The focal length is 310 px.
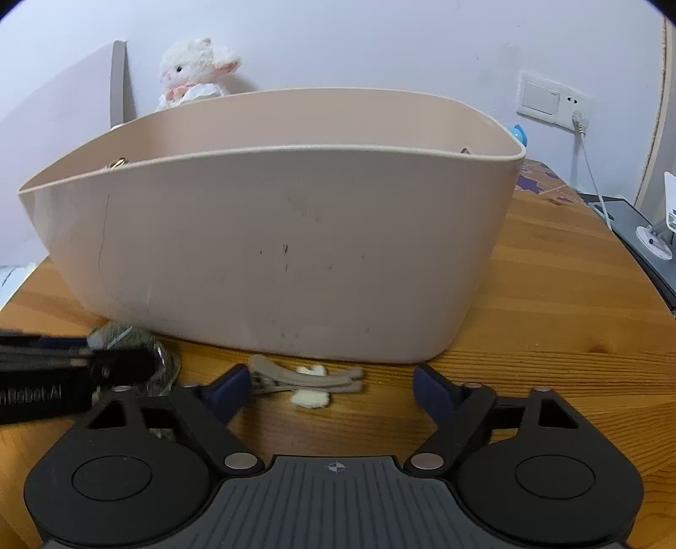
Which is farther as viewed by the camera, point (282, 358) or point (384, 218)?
point (282, 358)

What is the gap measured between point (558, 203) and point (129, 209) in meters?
0.464

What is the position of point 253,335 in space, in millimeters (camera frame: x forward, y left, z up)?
(150, 40, -19)

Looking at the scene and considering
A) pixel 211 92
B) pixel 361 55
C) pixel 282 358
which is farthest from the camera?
pixel 361 55

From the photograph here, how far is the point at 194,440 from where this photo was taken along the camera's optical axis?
6.4cm

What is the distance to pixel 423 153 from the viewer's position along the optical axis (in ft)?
0.254

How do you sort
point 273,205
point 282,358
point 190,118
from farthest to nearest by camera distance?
point 190,118, point 282,358, point 273,205

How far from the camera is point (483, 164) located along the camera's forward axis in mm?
79

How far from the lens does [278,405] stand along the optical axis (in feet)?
0.492

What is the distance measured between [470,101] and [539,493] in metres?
0.598

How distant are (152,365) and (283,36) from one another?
559 mm

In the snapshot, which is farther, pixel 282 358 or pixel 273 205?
pixel 282 358

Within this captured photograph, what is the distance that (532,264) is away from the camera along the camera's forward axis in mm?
237

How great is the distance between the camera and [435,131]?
8.88 inches

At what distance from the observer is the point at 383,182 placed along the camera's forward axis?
0.085 meters

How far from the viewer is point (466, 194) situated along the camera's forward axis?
8.6 cm

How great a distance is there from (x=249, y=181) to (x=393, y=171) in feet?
0.138

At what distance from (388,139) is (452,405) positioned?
0.762ft

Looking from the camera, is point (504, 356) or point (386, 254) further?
point (504, 356)

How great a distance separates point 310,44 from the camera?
41.7 cm

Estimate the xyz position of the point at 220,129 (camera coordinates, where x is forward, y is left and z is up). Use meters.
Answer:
(0.260, 0.112, 0.161)

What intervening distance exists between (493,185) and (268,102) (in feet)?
0.778

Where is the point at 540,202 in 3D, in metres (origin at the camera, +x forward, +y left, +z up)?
(0.337, -0.268, 0.123)
